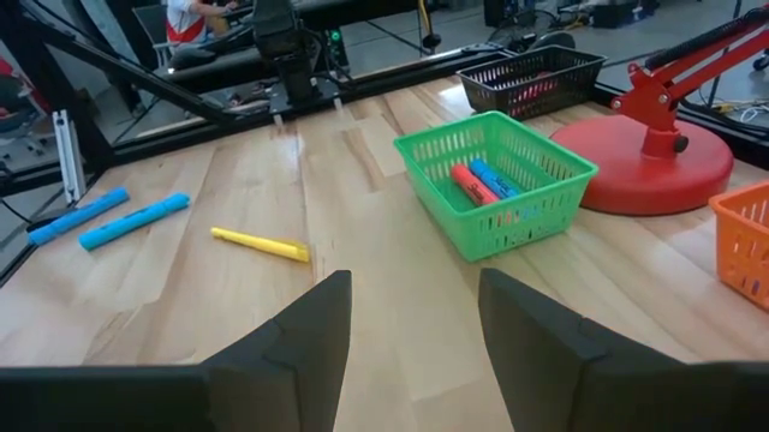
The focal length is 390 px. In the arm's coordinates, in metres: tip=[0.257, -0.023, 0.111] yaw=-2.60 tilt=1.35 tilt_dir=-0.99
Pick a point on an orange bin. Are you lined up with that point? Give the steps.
Orange bin: at (740, 205)
Spot straight below the gripper: below the image
Gap right in the image ≈ 0.192 m
Gap up in the image ≈ 0.115 m
Image right, in the arm's axes = (cos(yaw), sin(yaw)) = (cos(-2.60), sin(-2.60)) = (-0.857, -0.516)
Image up, in the arm's axes = (-sin(yaw), cos(yaw)) = (0.516, -0.857)
Move = gap right * image right + gap up * image up = 0.192 * (-0.857, -0.516) + 0.115 * (0.516, -0.857) = (-0.105, -0.198) m
New position = tip + move = (0.257, -0.023) + (-0.105, -0.198) = (0.152, -0.221) m
Distance to move = sqrt((-0.105)^2 + (-0.198)^2) = 0.224 m
Lined up (within 0.02 m)? 0.224 >= 0.02, so no
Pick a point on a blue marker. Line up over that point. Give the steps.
Blue marker: at (482, 169)
Spot straight below the gripper: below the image
Gap right in the image ≈ 0.070 m
Gap up in the image ≈ 0.261 m
Image right, in the arm's axes = (cos(yaw), sin(yaw)) = (cos(-2.60), sin(-2.60)) = (-0.857, -0.516)
Image up, in the arm's axes = (-sin(yaw), cos(yaw)) = (0.516, -0.857)
Move = gap right * image right + gap up * image up = 0.070 * (-0.857, -0.516) + 0.261 * (0.516, -0.857) = (0.075, -0.260) m
New position = tip + move = (0.257, -0.023) + (0.075, -0.260) = (0.332, -0.283) m
Distance to move = sqrt(0.075^2 + (-0.260)^2) = 0.271 m
Already lined up (within 0.02 m)? 0.271 >= 0.02, so no
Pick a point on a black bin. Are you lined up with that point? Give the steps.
Black bin: at (530, 84)
Spot straight below the gripper: below the image
Gap right in the image ≈ 0.160 m
Gap up in the image ≈ 0.401 m
Image right, in the arm's axes = (cos(yaw), sin(yaw)) = (cos(-2.60), sin(-2.60)) = (-0.857, -0.516)
Image up, in the arm's axes = (-sin(yaw), cos(yaw)) = (0.516, -0.857)
Move = gap right * image right + gap up * image up = 0.160 * (-0.857, -0.516) + 0.401 * (0.516, -0.857) = (0.070, -0.426) m
New position = tip + move = (0.257, -0.023) + (0.070, -0.426) = (0.327, -0.449) m
Distance to move = sqrt(0.070^2 + (-0.426)^2) = 0.432 m
Lined up (within 0.02 m)? 0.432 >= 0.02, so no
